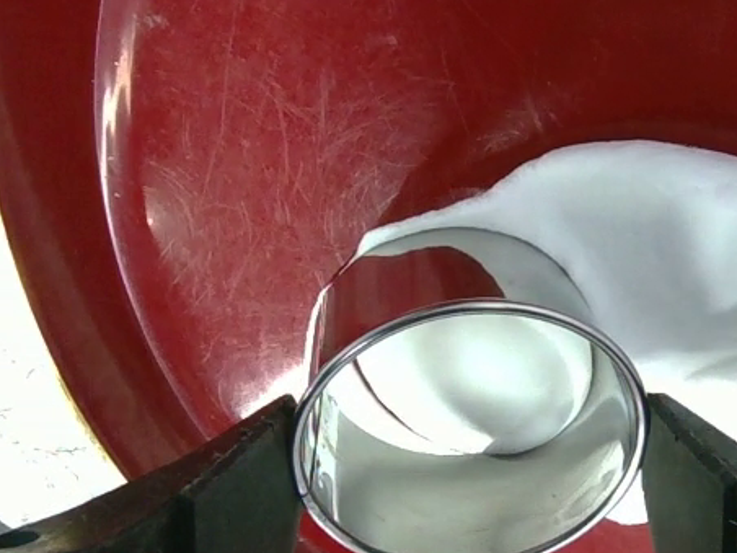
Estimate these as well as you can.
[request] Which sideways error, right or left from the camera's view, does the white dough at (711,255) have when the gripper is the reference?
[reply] right
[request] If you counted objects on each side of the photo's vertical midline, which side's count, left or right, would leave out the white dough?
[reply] left
